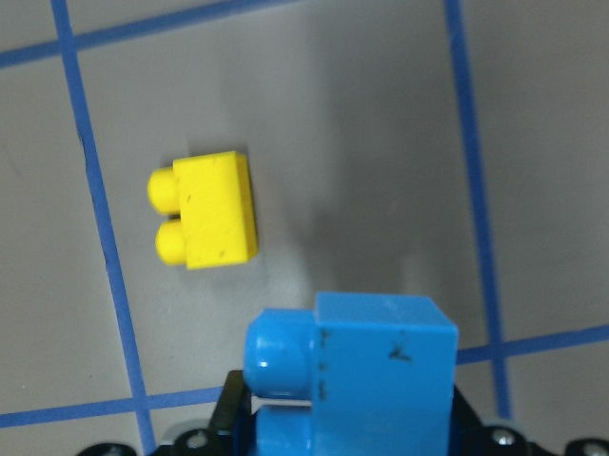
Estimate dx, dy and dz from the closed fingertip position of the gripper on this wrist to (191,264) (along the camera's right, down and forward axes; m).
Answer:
(-0.080, -0.037, 0.099)

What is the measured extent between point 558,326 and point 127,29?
33.1 cm

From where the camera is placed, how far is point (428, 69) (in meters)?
0.27

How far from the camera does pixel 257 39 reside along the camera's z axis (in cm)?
27.3

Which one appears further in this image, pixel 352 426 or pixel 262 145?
pixel 262 145

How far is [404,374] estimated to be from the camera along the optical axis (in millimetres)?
120

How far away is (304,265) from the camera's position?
28.5 cm

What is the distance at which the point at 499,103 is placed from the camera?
10.55 inches

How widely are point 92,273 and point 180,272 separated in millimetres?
59

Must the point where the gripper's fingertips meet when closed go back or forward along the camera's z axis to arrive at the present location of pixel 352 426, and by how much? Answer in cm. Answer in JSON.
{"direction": "back", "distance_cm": 3.8}

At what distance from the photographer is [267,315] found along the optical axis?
0.444ft

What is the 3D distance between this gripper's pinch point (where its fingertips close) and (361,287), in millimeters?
128

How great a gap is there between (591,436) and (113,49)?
0.40 meters

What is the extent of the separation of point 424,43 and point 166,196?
0.18 m

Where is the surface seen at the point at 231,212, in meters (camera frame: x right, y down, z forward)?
(-0.043, -0.010, 0.254)

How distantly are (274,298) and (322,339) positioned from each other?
6.77 inches

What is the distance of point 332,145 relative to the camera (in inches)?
10.88

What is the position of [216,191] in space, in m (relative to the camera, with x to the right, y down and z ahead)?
(-0.052, -0.022, 0.254)

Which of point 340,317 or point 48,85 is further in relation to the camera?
point 48,85

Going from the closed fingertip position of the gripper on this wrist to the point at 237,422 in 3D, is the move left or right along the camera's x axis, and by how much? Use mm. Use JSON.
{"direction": "left", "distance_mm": 32}

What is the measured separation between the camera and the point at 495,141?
0.27m

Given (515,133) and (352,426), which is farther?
(515,133)

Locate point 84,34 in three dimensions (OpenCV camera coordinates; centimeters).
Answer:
(-14.1, -12.4, 27.9)

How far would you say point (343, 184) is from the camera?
27.8 centimetres

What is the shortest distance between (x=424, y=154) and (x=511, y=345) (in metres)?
0.13
